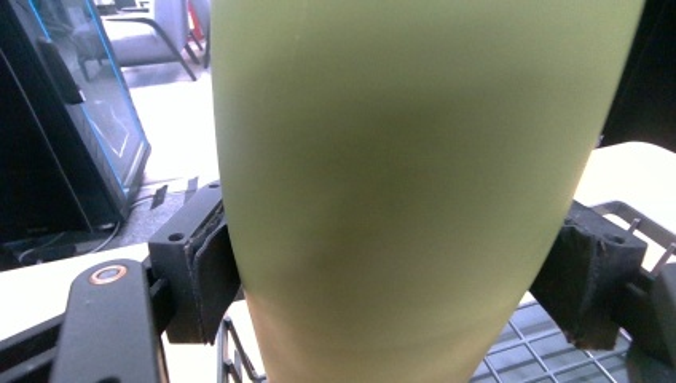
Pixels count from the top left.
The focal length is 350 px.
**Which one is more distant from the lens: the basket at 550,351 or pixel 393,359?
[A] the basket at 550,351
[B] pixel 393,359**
[A] the basket at 550,351

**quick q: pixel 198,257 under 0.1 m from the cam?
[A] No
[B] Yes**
[B] Yes

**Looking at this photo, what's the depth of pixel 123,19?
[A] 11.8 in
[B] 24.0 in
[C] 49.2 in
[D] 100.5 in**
[D] 100.5 in

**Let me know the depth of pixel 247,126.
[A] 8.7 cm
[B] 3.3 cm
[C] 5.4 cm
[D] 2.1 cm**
[C] 5.4 cm

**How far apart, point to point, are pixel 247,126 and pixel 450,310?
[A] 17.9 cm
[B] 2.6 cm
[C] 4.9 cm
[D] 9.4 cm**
[C] 4.9 cm

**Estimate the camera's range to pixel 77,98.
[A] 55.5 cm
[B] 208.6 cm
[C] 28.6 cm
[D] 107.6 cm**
[D] 107.6 cm

